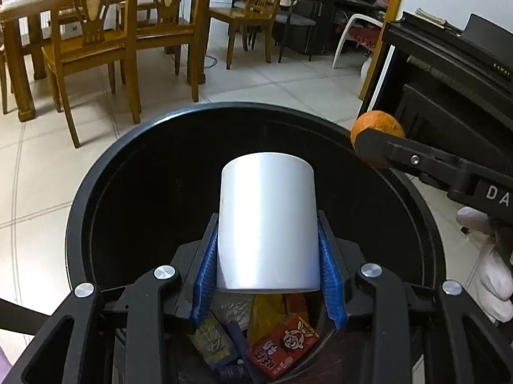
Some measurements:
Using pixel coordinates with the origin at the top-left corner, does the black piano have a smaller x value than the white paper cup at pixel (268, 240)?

no

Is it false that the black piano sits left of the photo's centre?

yes

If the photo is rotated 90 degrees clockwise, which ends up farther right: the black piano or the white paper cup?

the black piano

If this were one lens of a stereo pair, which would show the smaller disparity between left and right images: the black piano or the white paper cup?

the black piano

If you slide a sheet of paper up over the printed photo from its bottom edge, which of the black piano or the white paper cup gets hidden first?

the white paper cup

